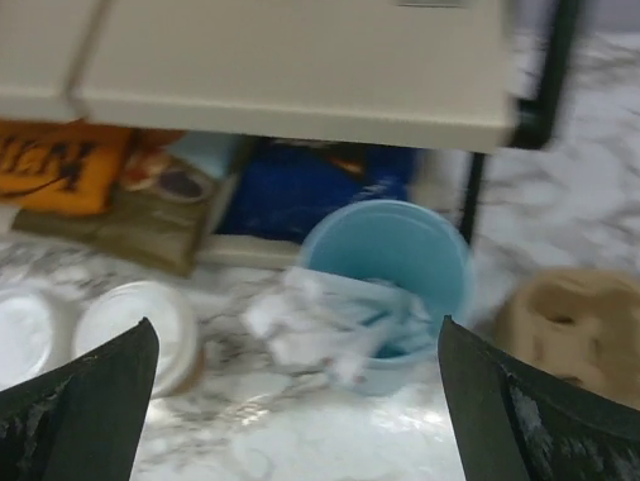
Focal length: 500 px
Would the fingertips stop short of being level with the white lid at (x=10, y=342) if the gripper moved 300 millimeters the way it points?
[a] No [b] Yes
[a] No
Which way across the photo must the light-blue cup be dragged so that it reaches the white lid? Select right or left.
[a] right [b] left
[b] left
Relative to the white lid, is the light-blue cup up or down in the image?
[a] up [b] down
[a] up
